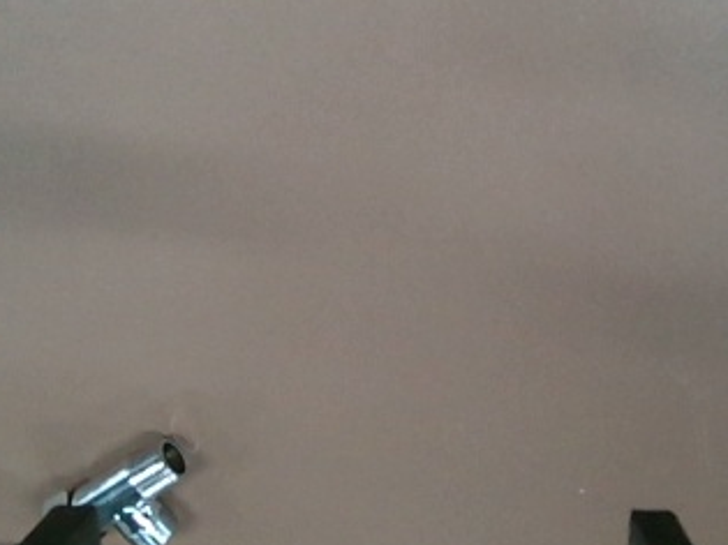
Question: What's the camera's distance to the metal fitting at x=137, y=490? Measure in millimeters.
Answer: Roughly 370 mm.

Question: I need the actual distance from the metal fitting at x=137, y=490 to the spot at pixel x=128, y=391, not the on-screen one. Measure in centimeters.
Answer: Roughly 4.0 cm.

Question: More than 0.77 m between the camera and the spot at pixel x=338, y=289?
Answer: Nope.

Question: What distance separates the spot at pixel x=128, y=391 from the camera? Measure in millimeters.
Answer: Roughly 372 mm.

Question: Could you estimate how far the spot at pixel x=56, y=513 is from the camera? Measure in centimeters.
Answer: Roughly 15.1 cm.

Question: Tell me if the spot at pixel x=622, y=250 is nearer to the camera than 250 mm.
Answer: Nope.

